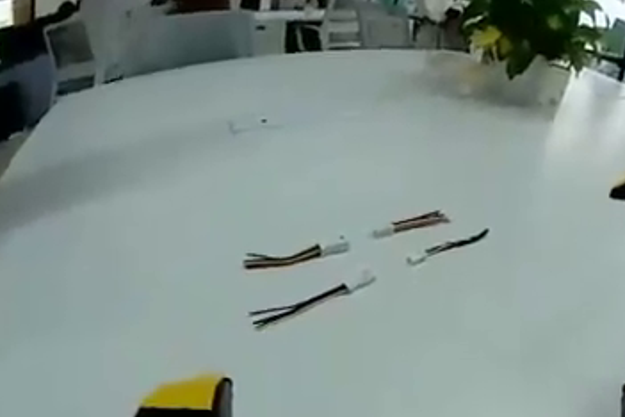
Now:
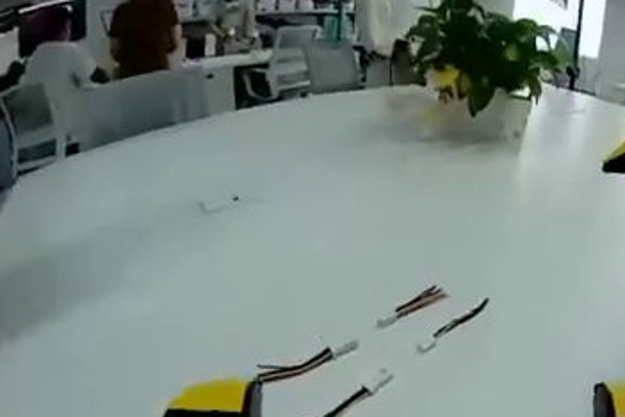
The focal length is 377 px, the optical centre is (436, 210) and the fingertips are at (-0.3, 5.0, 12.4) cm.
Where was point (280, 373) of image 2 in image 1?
[264, 261]
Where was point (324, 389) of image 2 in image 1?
[304, 282]
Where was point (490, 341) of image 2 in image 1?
[484, 268]
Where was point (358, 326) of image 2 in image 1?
[353, 232]
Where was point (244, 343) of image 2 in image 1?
[239, 234]
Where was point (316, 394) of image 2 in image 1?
[294, 285]
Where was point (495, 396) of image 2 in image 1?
[476, 317]
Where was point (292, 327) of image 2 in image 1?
[287, 227]
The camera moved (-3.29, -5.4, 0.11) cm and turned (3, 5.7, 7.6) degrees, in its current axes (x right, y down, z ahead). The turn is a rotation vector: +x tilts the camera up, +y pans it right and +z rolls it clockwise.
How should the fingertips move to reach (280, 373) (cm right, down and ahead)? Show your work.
In image 1: (264, 261)
Lens distortion: too large to triangulate
Depth by eye ≈ 26.7 cm
Right of the camera ≈ -12.7 cm
Down from the camera ≈ 13.2 cm
From the fingertips = (right, down, depth) − fingertips = (-12.7, 13.2, 26.7) − (-0.3, 5.0, 12.4) = (-12.4, 8.2, 14.3) cm
Between the fingers? no
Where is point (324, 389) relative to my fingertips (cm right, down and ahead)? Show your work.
In image 1: (304, 282)
Lens distortion: too large to triangulate
Depth by eye ≈ 26.1 cm
Right of the camera ≈ -8.7 cm
Down from the camera ≈ 13.9 cm
From the fingertips = (right, down, depth) − fingertips = (-8.7, 13.9, 26.1) − (-0.3, 5.0, 12.4) = (-8.4, 8.9, 13.7) cm
Between the fingers? no
